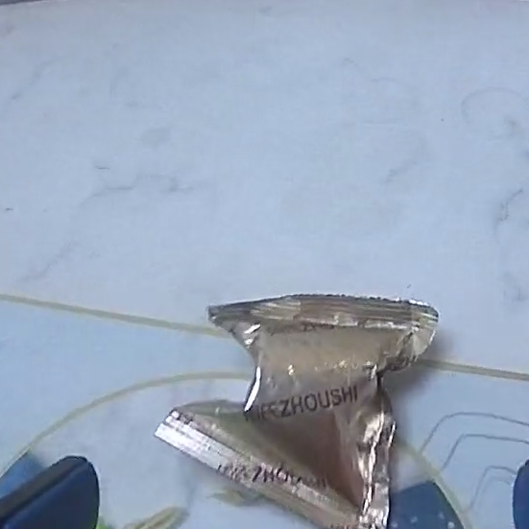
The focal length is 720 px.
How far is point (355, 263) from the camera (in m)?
0.352
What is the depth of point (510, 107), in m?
0.397
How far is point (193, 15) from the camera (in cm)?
51.6
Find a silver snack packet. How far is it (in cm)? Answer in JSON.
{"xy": [312, 432], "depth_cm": 26.9}
